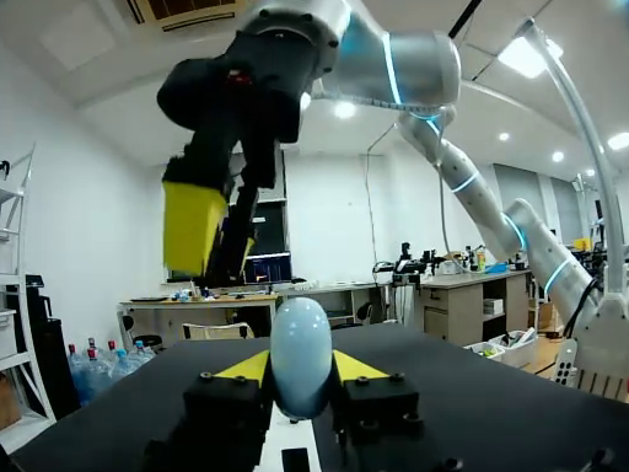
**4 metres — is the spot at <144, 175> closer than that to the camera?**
Yep.

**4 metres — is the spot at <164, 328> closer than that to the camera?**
Yep.

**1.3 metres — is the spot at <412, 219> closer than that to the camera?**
Nope.

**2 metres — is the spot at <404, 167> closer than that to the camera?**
Nope.

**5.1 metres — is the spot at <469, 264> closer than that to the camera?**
Yep.

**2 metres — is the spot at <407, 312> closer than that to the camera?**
Nope.

